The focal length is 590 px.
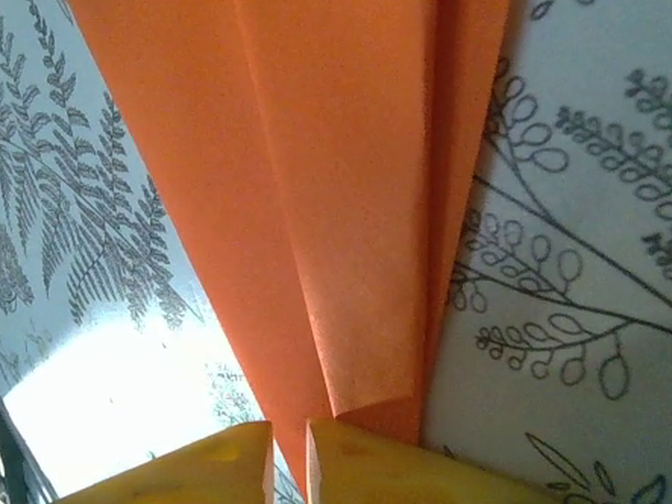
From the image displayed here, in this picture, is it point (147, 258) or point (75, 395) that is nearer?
point (147, 258)

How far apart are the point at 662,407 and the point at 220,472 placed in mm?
49

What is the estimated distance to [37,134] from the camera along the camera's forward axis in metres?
0.15

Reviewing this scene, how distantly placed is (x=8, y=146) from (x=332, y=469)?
155 millimetres

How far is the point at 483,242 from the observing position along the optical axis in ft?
0.22

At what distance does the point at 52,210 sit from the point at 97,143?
46mm

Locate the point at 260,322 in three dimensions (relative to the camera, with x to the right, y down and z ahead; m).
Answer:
(-0.013, 0.012, 0.098)

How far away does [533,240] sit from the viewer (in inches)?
2.44

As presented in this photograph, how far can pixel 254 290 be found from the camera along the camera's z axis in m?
0.10

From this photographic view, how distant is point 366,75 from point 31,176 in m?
0.14

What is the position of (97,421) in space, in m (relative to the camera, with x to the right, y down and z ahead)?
(-0.078, 0.056, 0.190)

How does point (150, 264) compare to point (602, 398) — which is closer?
point (602, 398)

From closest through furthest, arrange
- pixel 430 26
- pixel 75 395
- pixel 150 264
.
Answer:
1. pixel 430 26
2. pixel 150 264
3. pixel 75 395

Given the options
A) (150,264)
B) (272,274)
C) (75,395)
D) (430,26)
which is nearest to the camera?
(430,26)

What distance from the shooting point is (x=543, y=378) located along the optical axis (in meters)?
0.07

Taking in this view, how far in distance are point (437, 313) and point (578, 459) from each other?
0.02 m

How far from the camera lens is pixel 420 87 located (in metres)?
0.06

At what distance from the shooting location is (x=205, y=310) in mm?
116

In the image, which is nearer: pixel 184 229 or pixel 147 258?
pixel 184 229

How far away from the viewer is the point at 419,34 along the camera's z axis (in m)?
0.06

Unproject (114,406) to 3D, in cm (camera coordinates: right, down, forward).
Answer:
(-6.6, 4.6, 17.3)

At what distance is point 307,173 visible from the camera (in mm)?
79

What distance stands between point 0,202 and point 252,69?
0.16 meters
